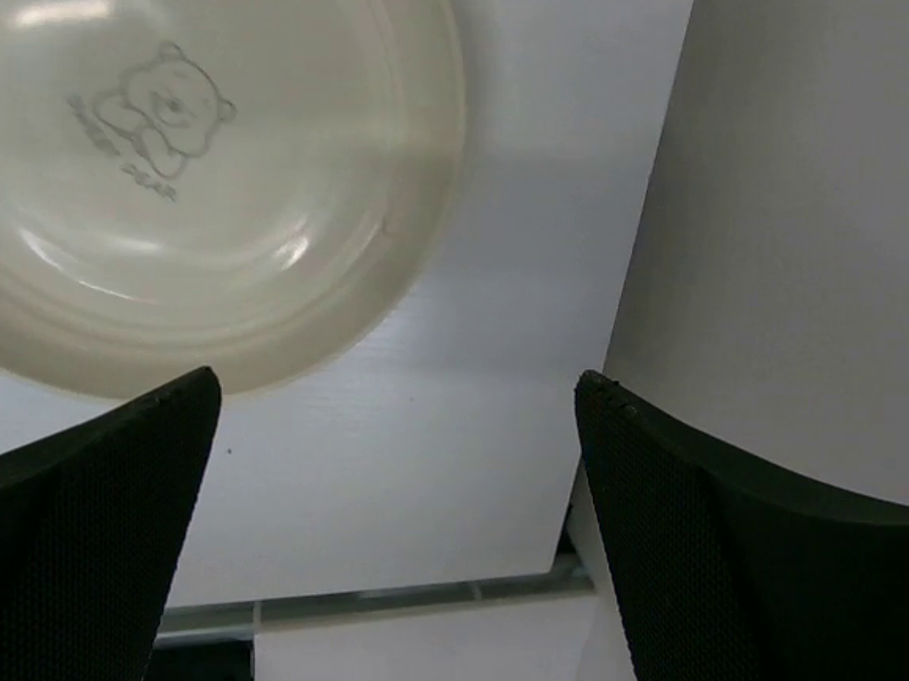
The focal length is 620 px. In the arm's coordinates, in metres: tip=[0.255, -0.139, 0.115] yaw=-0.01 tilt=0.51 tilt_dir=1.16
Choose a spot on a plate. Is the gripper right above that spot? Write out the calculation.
Plate: at (183, 140)
Spot straight below the gripper: (351, 251)
Error right in the picture ≈ -0.055 m
Error up in the picture ≈ 0.043 m
Picture right, in the arm's axes = (cos(yaw), sin(yaw)) = (cos(-0.01), sin(-0.01)) = (1.000, -0.010)
Picture up, in the arm's axes = (-sin(yaw), cos(yaw)) = (0.010, 1.000)
Move = error right · picture right + error up · picture up = -0.055 · (1.000, -0.010) + 0.043 · (0.010, 1.000) = (-0.055, 0.044) m
Goal = tip + move = (0.255, -0.139) + (-0.055, 0.044) = (0.200, -0.095) m
Length of the move = √((-0.055)² + 0.044²) = 0.070 m
Lined up (within 0.02 m)? 0.070 ≥ 0.02, so no
